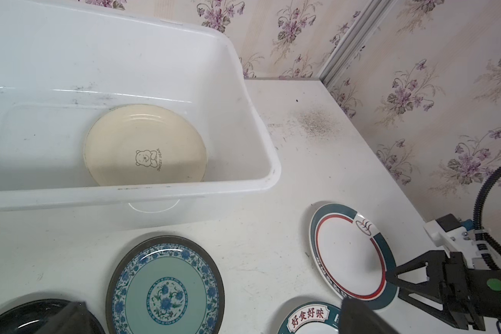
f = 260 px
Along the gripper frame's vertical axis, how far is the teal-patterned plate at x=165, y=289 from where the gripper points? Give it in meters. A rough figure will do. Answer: Down 0.21 m.
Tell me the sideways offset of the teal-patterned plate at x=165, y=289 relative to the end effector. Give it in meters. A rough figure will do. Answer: Left 0.07 m.
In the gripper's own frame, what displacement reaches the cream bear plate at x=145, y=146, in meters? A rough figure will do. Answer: Left 0.12 m, down 0.08 m, forward 0.35 m.
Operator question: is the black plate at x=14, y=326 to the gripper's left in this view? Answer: Yes.
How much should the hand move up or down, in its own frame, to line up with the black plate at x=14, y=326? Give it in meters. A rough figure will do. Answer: Down 0.18 m.
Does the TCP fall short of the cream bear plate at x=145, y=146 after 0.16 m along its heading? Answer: Yes.
